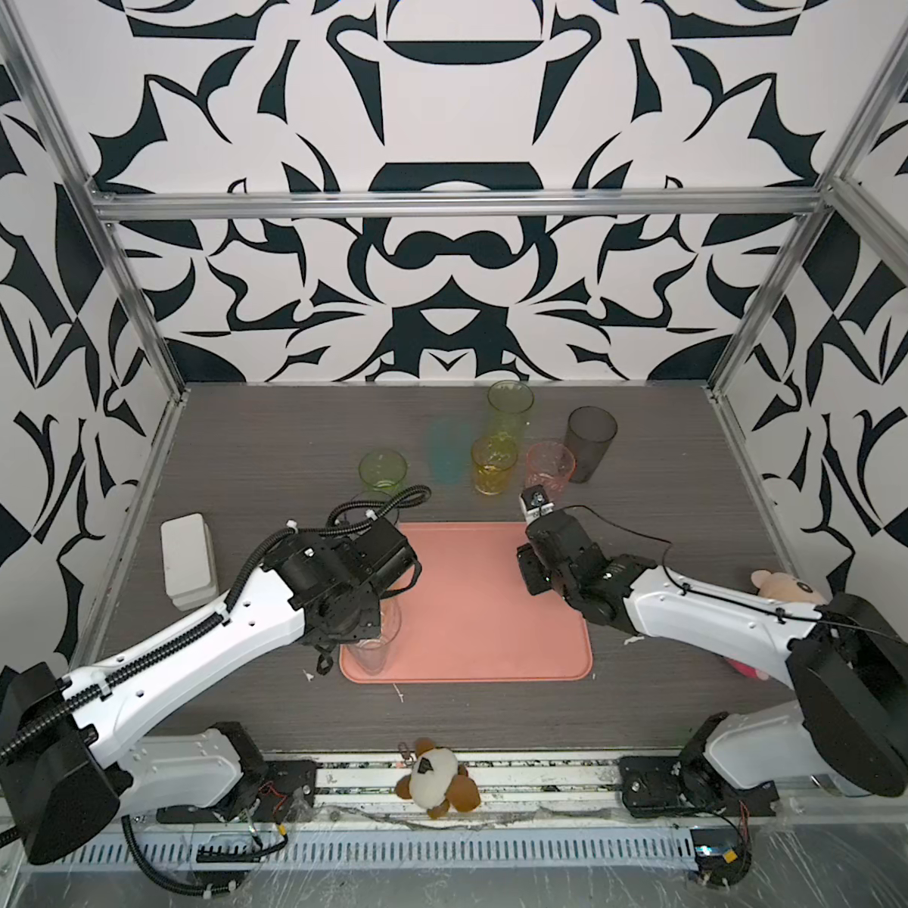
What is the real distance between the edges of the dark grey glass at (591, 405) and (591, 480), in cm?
15.0
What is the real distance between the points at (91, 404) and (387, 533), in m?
0.679
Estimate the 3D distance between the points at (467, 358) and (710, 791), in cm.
85.8
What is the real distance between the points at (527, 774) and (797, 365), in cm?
83.8
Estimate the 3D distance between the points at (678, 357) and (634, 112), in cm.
54.1
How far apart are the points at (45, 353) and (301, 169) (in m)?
0.491
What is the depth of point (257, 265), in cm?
105.9
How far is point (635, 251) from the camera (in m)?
1.063
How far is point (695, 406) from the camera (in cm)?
124.7
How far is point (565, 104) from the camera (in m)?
0.856
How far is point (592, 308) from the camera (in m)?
1.147
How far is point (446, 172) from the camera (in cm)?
94.4
